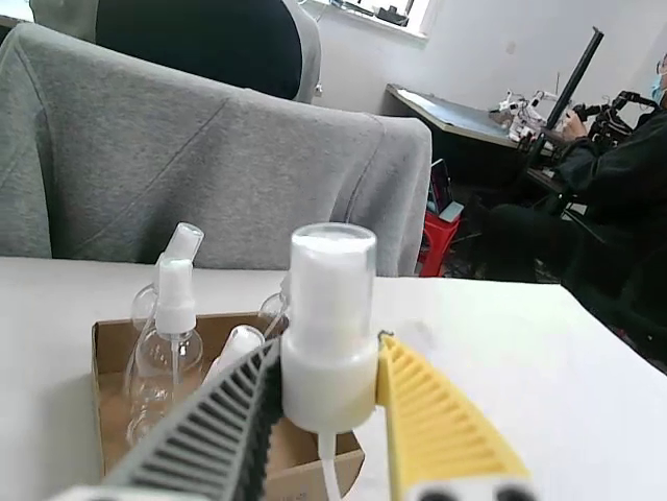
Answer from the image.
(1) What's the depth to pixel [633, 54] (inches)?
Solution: About 93.0in.
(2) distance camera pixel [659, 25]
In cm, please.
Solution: About 231.1cm.
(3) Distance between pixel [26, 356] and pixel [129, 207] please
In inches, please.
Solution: About 7.4in.
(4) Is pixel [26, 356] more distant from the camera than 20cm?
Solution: Yes.
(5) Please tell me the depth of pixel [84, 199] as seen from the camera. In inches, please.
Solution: About 18.5in.
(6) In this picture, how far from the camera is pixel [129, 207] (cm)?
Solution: About 47.9cm.
